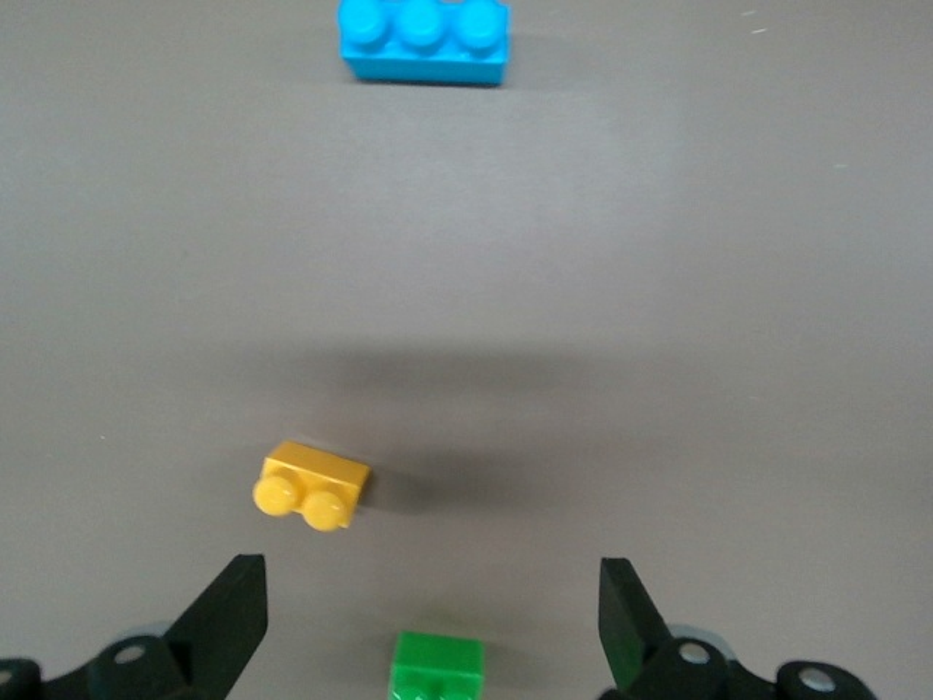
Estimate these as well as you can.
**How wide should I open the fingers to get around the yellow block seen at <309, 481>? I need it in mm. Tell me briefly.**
Measured across, the yellow block seen at <309, 481> comes to 63mm.

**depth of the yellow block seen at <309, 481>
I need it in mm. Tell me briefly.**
Along the camera's viewing axis, the yellow block seen at <309, 481> is 362mm out.

